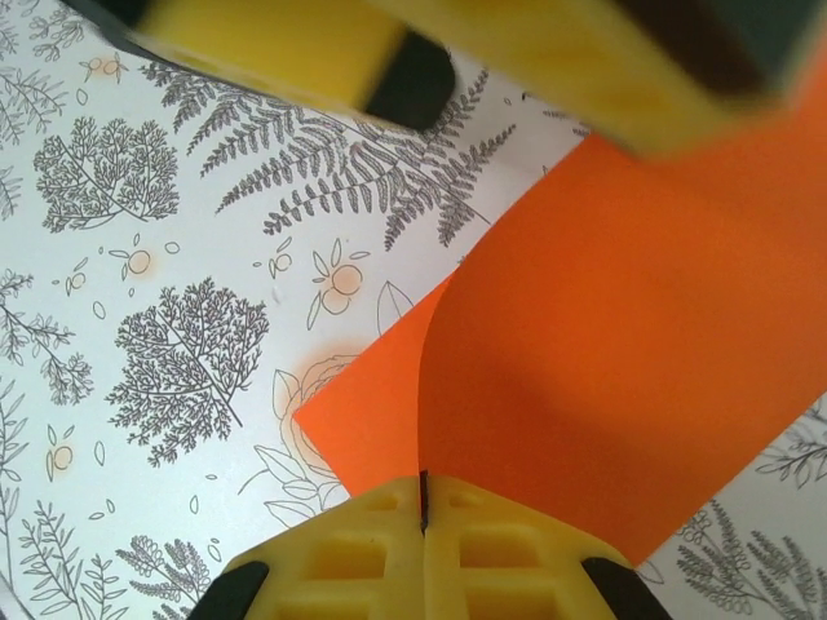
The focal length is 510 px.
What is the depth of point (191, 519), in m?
0.16
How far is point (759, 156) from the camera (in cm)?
14.3
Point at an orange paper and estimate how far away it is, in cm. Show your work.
Position in the image: (648, 342)
Edge pixels: (518, 203), (755, 454)
Apparent size = sqrt((755 - 518)^2 + (454 - 203)^2) = 345 px
True size ≈ 9.7 cm
Depth = focal length * true size / apparent size = 510 * 9.7 / 345 = 14.3 cm
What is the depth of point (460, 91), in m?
0.18
